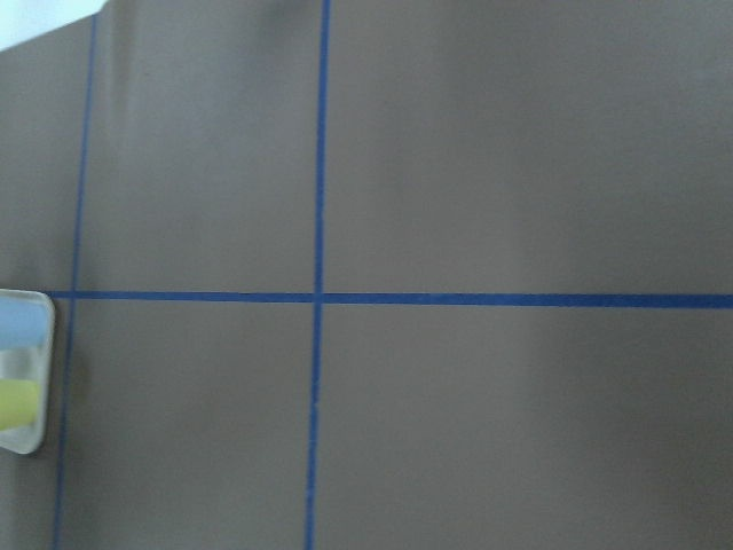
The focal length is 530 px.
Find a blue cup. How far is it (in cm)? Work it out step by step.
Position in the image: (24, 320)
Edge pixels: (24, 300), (24, 346)
Apparent size = 346 - 300 = 46 px
Actual size ~ 6.0 cm
Distance = focal length * actual size / apparent size = 530 * 6.0 / 46 = 69.1 cm
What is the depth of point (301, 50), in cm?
55.8
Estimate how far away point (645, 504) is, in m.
0.36
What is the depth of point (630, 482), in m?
0.37
